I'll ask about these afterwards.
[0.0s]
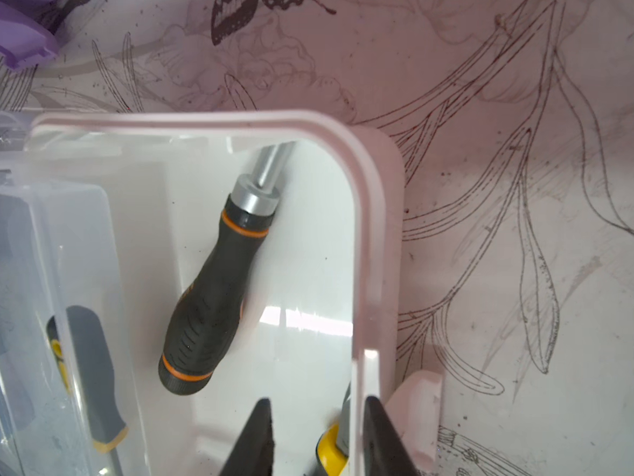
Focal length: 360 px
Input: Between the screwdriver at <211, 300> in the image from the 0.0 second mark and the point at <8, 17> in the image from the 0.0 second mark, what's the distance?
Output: About 18.1 centimetres.
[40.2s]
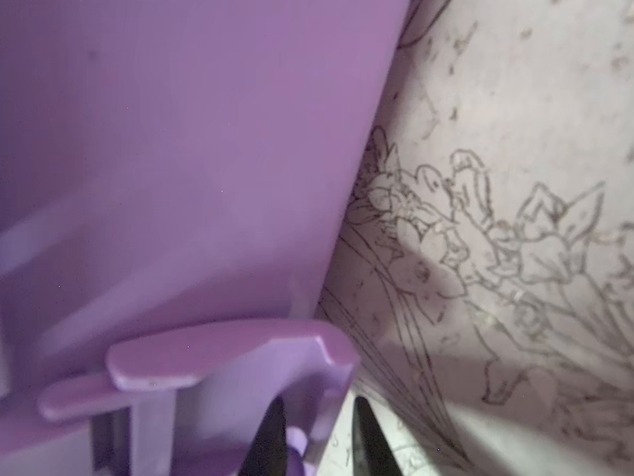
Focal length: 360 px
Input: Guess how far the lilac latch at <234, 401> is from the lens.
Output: About 9.2 centimetres.
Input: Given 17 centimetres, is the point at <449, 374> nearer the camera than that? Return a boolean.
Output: True
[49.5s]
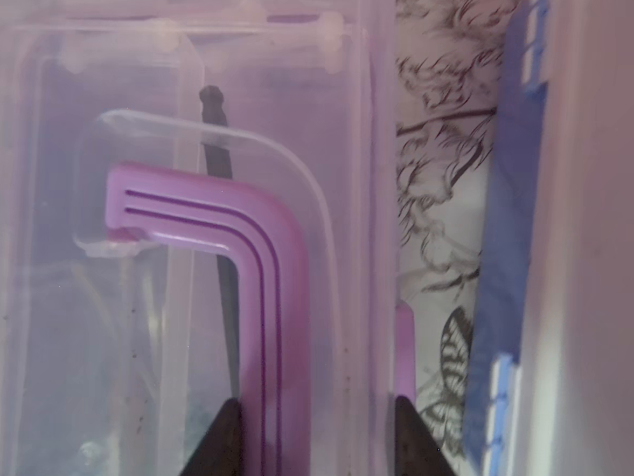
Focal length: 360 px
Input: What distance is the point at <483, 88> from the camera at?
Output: About 21.3 centimetres.
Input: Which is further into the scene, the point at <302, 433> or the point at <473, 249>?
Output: The point at <473, 249>.
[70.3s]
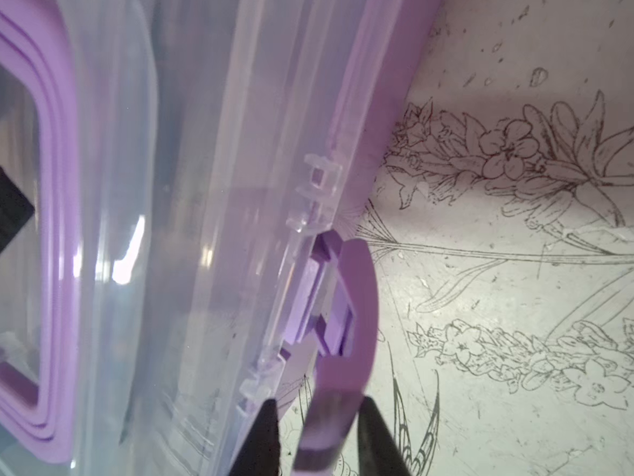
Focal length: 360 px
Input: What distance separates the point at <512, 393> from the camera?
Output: About 17.0 centimetres.
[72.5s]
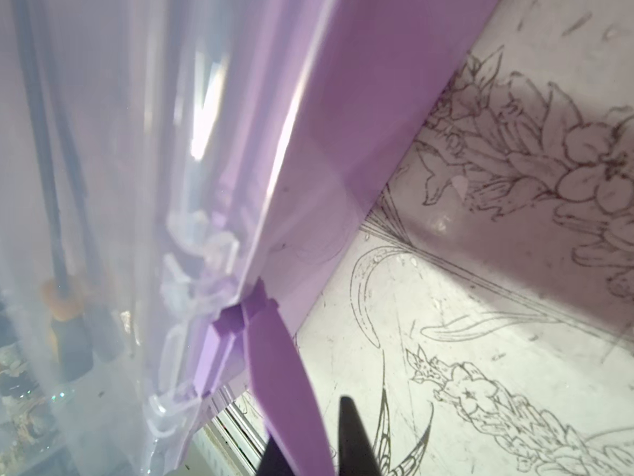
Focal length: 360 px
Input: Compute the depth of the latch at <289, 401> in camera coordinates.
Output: About 7.6 centimetres.
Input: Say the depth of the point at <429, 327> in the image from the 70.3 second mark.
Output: About 18.0 centimetres.
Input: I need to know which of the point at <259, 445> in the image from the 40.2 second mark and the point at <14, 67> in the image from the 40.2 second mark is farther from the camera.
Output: The point at <259, 445> in the image from the 40.2 second mark.
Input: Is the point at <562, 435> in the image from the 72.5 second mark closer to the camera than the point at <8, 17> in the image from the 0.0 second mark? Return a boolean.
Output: True
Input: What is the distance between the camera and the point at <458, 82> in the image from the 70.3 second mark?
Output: About 14.5 centimetres.
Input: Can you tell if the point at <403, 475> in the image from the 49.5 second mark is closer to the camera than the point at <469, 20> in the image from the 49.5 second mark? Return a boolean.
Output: True
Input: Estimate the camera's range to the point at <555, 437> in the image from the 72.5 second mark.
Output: About 11.7 centimetres.
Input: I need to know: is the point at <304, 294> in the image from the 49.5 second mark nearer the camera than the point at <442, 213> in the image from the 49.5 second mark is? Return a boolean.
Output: True
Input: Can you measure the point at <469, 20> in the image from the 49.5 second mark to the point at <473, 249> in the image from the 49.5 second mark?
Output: About 12.8 centimetres.
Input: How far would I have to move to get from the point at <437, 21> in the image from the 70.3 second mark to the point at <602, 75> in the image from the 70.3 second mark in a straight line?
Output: About 6.2 centimetres.
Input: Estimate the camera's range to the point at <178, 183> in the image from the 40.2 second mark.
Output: About 6.3 centimetres.
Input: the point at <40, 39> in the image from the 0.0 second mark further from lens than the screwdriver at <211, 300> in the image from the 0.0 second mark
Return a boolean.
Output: True
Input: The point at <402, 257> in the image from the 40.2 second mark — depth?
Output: About 9.3 centimetres.
